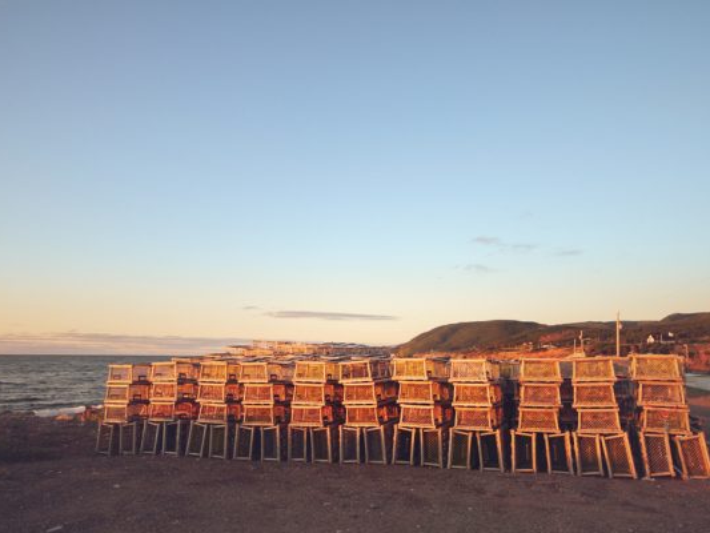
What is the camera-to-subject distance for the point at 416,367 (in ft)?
69.3

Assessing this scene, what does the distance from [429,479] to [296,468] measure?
4993 millimetres

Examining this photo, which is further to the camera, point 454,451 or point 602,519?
point 454,451

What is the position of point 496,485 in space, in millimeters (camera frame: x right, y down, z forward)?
(4334, 6750, 17413)

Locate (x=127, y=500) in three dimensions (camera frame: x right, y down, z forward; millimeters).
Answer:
(-6504, 6688, 15958)

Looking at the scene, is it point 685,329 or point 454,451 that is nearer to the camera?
point 454,451

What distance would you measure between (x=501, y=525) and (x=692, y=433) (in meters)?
9.03

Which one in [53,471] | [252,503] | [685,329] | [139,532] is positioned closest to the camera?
[139,532]

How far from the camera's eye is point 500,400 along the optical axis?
72.4 ft

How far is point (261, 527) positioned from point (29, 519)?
20.2 ft

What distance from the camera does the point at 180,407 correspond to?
2532 cm

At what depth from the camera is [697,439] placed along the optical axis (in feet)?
59.7

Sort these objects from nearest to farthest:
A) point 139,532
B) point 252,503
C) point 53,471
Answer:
point 139,532 → point 252,503 → point 53,471

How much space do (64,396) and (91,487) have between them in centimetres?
4887

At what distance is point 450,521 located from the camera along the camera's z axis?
13857 millimetres

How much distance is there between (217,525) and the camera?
538 inches

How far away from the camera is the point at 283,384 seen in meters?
24.0

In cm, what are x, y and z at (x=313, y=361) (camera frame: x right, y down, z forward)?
(-167, 385, 2265)

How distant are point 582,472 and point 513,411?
3922 mm

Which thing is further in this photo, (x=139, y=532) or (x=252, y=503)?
(x=252, y=503)

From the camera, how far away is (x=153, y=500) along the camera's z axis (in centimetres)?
1597

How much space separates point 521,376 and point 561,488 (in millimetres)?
4187

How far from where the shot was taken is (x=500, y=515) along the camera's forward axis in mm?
14306
